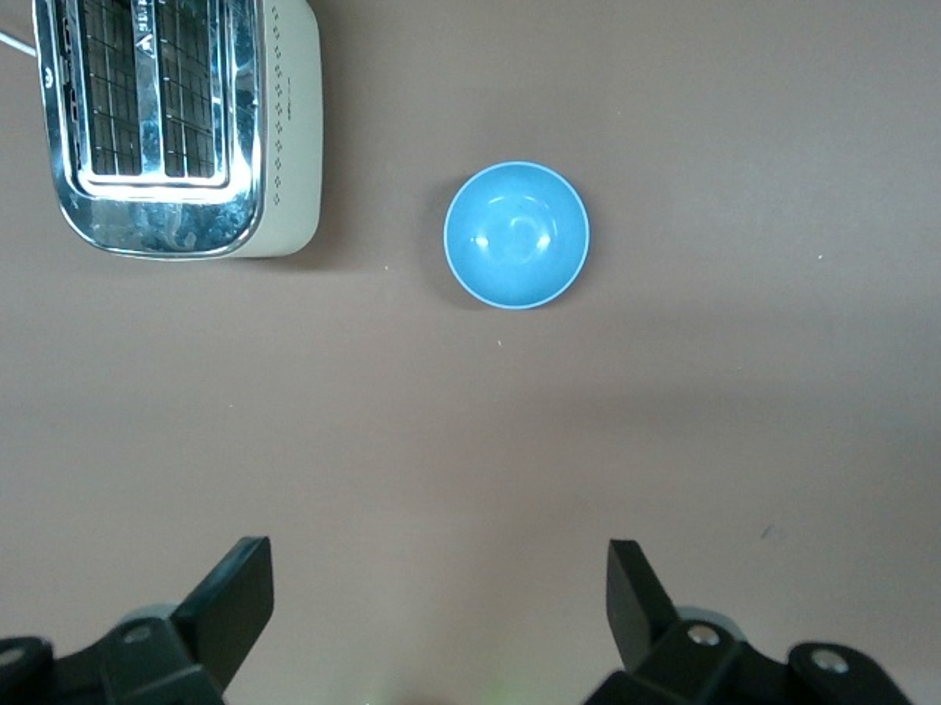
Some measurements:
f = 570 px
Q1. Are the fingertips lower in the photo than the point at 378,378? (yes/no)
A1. yes

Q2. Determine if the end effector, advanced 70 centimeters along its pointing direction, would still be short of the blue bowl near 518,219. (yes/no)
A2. no

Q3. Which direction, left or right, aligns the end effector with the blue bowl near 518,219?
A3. right

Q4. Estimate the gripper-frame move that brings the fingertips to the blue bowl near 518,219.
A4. 5.2 centimeters right / 16.4 centimeters up / 41.1 centimeters forward

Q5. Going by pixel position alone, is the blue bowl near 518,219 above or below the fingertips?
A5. above

